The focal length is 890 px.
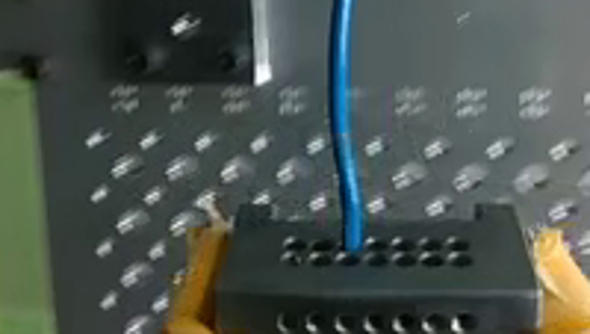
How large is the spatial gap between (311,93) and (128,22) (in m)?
0.066

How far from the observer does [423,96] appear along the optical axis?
285 millimetres

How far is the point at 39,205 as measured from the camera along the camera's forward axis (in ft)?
1.077

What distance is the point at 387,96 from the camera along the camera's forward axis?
288mm

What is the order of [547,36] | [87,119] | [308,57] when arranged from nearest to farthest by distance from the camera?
[547,36], [308,57], [87,119]

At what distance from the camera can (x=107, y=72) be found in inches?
12.18

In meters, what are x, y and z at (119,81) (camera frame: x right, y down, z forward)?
(-0.060, -0.029, 0.307)

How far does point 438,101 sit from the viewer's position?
0.284m

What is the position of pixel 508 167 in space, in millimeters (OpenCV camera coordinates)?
(69, 0, 283)

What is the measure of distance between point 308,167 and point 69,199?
0.089 meters

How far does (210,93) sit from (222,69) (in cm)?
1.4

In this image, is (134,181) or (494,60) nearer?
(494,60)

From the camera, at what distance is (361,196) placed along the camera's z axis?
0.976 feet

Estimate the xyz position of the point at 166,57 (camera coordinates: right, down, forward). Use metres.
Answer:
(-0.043, -0.036, 0.298)

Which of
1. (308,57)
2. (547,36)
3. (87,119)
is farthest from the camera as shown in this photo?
(87,119)

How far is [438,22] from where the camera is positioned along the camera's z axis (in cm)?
27.8

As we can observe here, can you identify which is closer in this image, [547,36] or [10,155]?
[547,36]

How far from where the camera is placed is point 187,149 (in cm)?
30.9

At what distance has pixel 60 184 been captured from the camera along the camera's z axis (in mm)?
324

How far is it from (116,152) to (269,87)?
0.200 ft

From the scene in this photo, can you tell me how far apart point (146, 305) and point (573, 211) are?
0.507 feet

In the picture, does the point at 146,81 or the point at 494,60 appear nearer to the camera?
the point at 494,60

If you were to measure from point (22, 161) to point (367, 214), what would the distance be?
0.411ft
